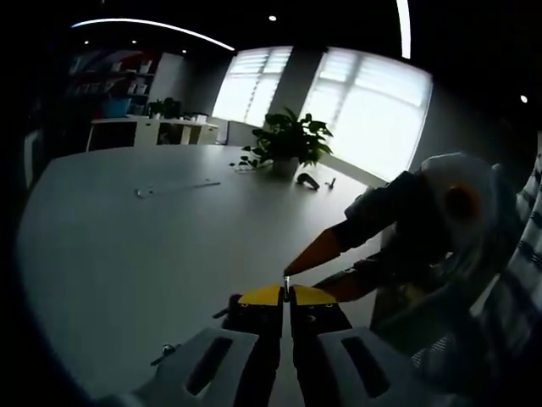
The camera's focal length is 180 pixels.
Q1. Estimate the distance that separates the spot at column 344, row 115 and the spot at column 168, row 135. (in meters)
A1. 3.578m.

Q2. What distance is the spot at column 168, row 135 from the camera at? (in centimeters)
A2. 319.3cm.

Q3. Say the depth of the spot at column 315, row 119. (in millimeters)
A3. 2443mm.

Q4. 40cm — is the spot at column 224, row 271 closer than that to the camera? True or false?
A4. True.

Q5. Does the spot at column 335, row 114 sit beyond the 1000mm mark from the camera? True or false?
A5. True.

